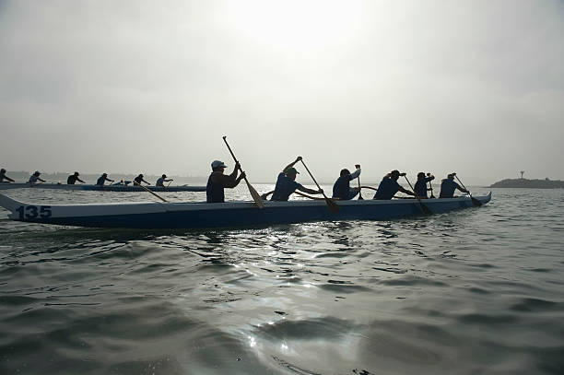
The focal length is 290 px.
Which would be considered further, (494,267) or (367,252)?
(367,252)

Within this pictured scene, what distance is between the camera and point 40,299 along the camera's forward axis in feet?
10.9

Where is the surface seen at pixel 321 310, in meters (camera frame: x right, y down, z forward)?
(0.41, 1.29, 3.09)

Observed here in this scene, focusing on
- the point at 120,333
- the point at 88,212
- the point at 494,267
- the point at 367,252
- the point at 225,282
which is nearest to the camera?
the point at 120,333

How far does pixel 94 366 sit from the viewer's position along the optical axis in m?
2.07

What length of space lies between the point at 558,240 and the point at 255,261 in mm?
8201

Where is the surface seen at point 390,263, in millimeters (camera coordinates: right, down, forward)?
(1905, 1330, 5148)

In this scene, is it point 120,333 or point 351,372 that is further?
point 120,333

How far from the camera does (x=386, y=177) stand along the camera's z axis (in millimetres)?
11852

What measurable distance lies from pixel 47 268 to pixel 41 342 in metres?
2.74

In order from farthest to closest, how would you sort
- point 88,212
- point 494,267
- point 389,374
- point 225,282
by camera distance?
point 88,212 > point 494,267 > point 225,282 > point 389,374

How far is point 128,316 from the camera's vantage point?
288 cm

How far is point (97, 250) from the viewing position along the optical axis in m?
5.75

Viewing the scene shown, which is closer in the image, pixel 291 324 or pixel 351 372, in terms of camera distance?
pixel 351 372

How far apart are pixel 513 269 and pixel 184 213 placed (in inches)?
283

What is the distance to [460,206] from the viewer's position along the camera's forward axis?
1570cm

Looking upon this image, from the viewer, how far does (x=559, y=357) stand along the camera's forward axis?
7.57 feet

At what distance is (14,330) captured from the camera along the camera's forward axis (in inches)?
102

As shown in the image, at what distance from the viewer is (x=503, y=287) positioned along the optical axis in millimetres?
4020

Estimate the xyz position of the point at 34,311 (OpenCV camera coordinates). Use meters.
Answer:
(-2.53, 1.27, 2.99)

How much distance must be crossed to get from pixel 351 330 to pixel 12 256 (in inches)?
234

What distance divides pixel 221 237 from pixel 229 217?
120 cm

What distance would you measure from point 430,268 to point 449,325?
7.07ft
